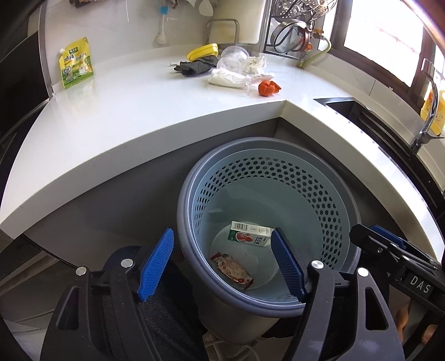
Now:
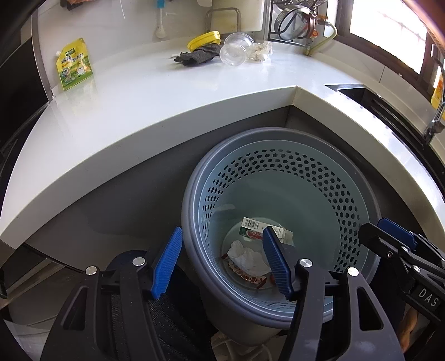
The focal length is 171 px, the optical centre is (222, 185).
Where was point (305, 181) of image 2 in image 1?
[290, 187]
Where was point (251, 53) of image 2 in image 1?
[246, 66]
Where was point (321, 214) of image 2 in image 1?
[305, 219]
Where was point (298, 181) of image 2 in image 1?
[284, 187]
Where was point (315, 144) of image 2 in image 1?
[300, 153]
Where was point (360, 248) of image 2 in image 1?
[340, 249]
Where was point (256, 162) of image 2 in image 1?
[244, 168]
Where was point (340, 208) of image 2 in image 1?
[322, 213]
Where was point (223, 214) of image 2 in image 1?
[211, 217]
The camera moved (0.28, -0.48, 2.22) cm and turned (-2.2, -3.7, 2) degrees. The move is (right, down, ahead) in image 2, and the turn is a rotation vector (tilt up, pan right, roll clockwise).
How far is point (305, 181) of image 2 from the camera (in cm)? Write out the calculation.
Match in image 1: (290, 187)
Lens distortion: too large to triangulate
Depth by eye ≈ 29.6 cm
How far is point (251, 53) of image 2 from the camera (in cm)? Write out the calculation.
Match in image 1: (246, 66)
Lens distortion: too large to triangulate
Depth by eye ≈ 28.4 cm
